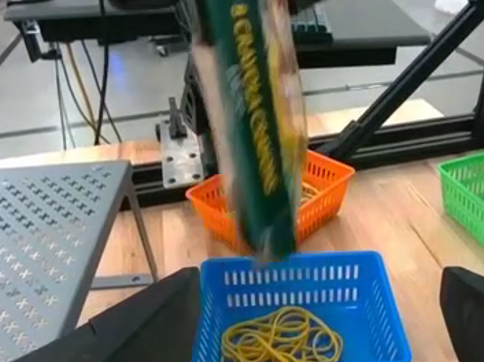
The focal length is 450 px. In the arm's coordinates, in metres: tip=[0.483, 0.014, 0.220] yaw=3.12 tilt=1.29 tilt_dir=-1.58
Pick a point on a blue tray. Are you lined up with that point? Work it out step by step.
Blue tray: at (294, 324)
Spot straight below the gripper: below the picture
Error right in the picture ≈ -0.014 m
Error up in the picture ≈ 0.170 m
Picture right, in the arm's axes = (cos(yaw), sin(yaw)) = (cos(3.12), sin(3.12)) = (-1.000, 0.022)
Picture up, in the arm's axes = (-sin(yaw), cos(yaw)) = (-0.022, -1.000)
Move = error right × picture right + error up × picture up = -0.014 × (-1.000, 0.022) + 0.170 × (-0.022, -1.000) = (0.010, -0.170) m
New position = tip + move = (0.483, 0.014) + (0.010, -0.170) = (0.493, -0.156) m
Length of the move = √(0.010² + (-0.170)²) = 0.170 m
Lined up (within 0.02 m)? 0.170 ≥ 0.02, so no
